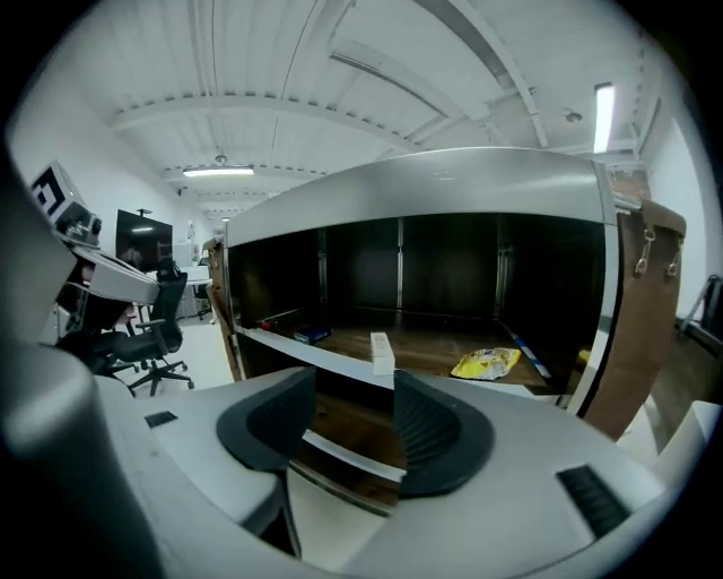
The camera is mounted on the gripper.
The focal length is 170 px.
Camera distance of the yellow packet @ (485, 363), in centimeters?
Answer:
20.1
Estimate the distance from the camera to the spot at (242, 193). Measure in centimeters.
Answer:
329.4
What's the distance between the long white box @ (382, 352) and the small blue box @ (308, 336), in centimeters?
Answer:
17.1
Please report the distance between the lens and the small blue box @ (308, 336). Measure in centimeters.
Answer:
35.3
